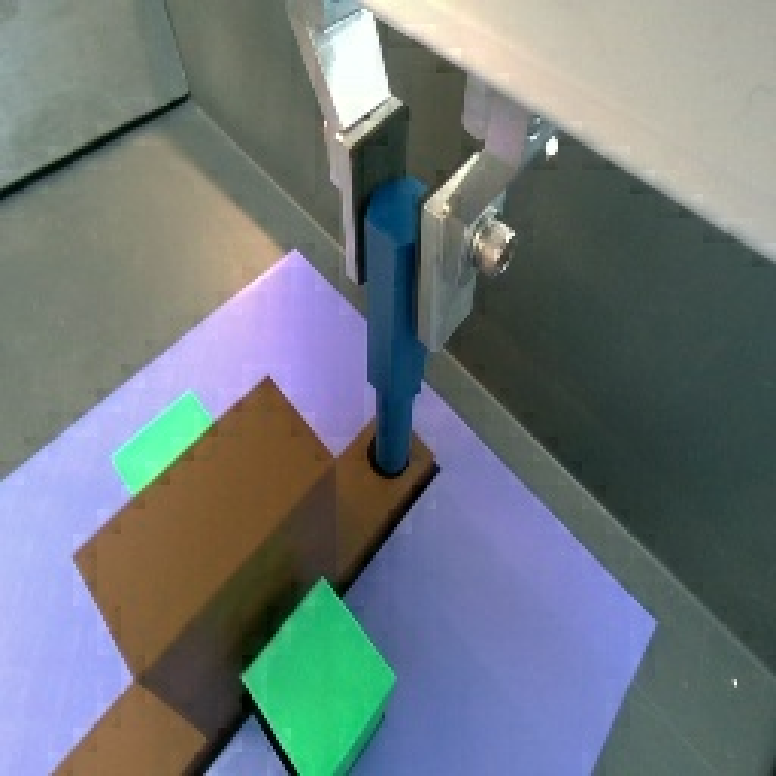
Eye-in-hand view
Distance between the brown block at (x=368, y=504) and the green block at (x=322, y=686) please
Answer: 8.0 cm
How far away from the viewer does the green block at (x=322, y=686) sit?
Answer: 12.5 cm
